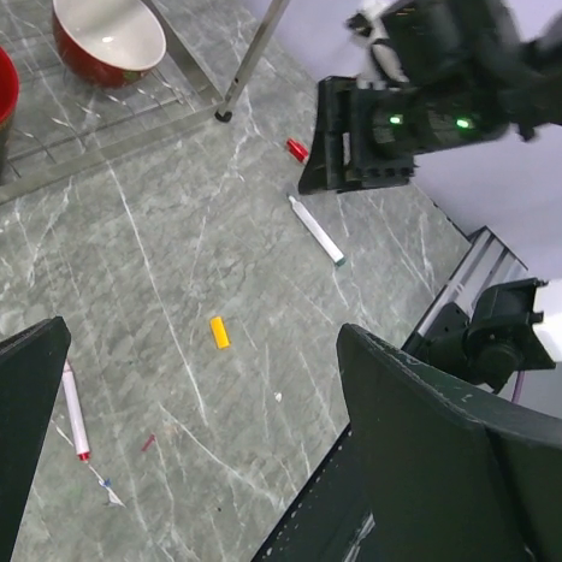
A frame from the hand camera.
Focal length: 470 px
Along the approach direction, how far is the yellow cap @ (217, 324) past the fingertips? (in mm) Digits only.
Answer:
178
